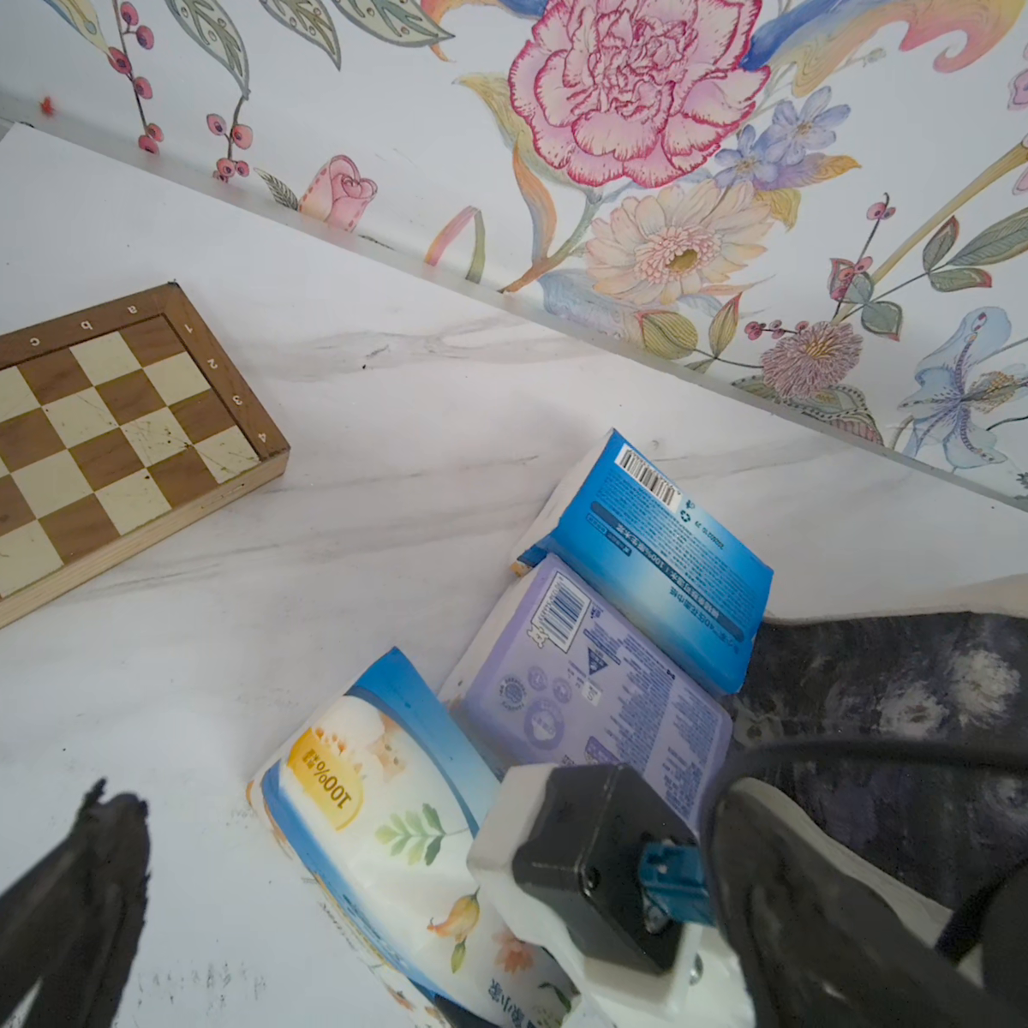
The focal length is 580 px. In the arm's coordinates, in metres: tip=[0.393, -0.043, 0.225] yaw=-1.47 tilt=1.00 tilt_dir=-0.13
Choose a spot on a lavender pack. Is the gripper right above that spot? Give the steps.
Lavender pack: at (600, 685)
Spot straight below the gripper: (311, 830)
Gap right in the image ~ 0.146 m
Gap up in the image ~ 0.061 m
Image right, in the arm's axes = (cos(yaw), sin(yaw)) = (cos(-1.47), sin(-1.47)) = (0.101, -0.995)
Image up, in the arm's axes = (-sin(yaw), cos(yaw)) = (0.995, 0.101)
Move = gap right * image right + gap up * image up = 0.146 * (0.101, -0.995) + 0.061 * (0.995, 0.101) = (0.075, -0.139) m
Target = tip + move = (0.393, -0.043) + (0.075, -0.139) = (0.468, -0.182) m
Length of the move = sqrt(0.075**2 + (-0.139)**2) = 0.158 m
Lined up (within 0.02 m)? 0.158 >= 0.02, so no
